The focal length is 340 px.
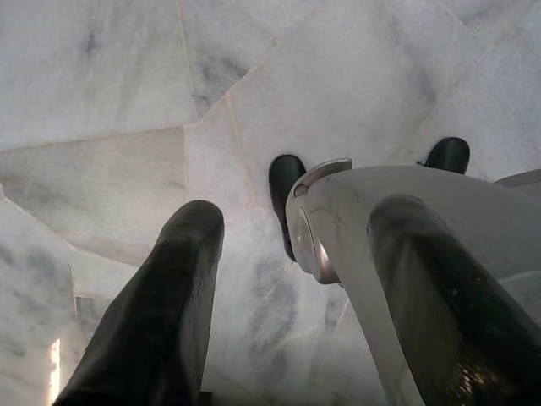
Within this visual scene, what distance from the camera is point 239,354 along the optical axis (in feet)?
2.19

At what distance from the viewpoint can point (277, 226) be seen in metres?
0.62

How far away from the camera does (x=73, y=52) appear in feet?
1.86

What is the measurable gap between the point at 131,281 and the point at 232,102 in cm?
54.7

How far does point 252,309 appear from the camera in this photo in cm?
65.1

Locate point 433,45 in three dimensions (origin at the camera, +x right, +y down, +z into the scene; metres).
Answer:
(0.277, -0.273, 0.571)

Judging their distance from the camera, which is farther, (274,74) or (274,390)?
(274,390)

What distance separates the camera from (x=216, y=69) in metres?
0.58

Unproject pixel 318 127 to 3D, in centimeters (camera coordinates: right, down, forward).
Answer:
(8.3, -13.6, 59.3)

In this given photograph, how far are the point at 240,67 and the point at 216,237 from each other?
54.0 centimetres

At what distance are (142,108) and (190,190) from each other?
0.541ft

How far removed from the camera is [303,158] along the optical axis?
602 millimetres

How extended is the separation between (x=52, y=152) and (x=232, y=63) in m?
0.36

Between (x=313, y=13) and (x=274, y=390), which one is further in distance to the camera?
(x=274, y=390)

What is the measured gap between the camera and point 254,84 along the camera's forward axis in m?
0.58

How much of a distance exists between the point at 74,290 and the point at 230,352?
32.6 centimetres

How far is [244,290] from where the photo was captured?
2.114ft

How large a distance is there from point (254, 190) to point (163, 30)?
310mm

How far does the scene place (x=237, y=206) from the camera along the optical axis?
61.7cm

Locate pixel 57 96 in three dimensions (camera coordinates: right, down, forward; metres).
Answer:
(-0.374, -0.189, 0.583)
